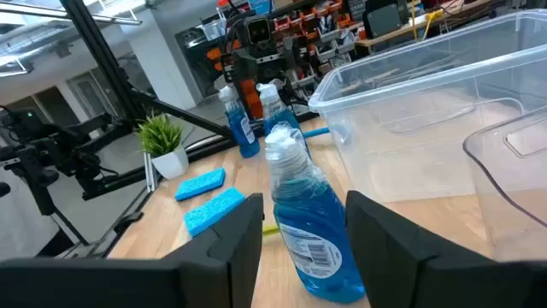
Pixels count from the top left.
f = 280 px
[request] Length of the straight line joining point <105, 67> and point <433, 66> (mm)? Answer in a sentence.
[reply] It comes to 712 millimetres.
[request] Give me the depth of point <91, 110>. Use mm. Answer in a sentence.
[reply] I'd estimate 4819 millimetres.
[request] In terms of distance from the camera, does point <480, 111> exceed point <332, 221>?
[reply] yes
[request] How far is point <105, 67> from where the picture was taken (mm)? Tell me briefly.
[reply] 677 millimetres.
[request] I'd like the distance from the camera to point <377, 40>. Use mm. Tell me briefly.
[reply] Close to 2099 millimetres.
